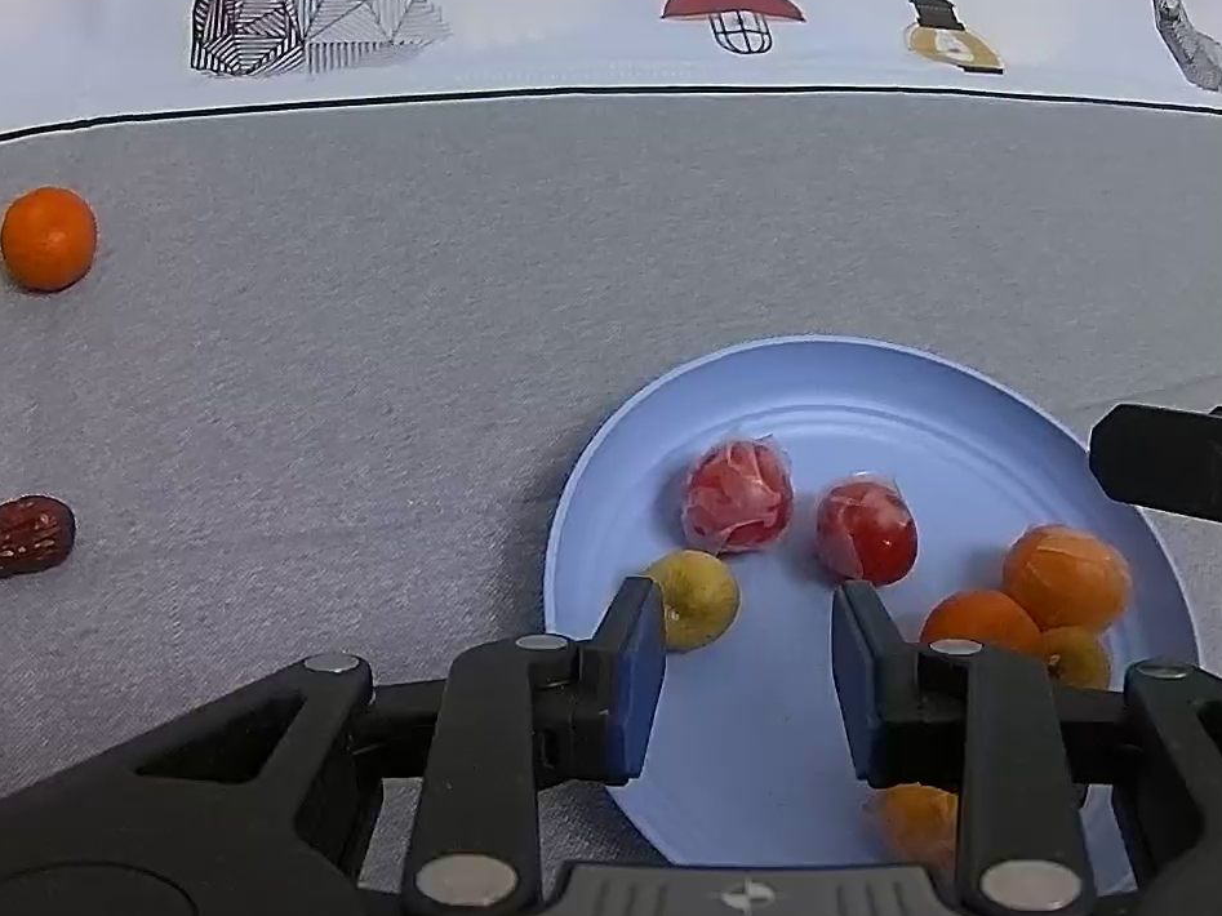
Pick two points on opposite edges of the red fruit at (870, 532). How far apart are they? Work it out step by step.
Real size: about 2.8 cm
Edges: (817, 532), (916, 532)
Size in the image = 916 - 817 = 99 px
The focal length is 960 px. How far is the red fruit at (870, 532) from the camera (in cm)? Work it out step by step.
Depth = focal length * real size / size in the image = 960 * 2.8 / 99 = 27.2 cm
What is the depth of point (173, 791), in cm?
6.4
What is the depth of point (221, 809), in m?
0.063
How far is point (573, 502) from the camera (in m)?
0.250
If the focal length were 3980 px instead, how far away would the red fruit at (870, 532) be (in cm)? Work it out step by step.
Depth = focal length * real size / size in the image = 3980 * 2.8 / 99 = 112.6 cm
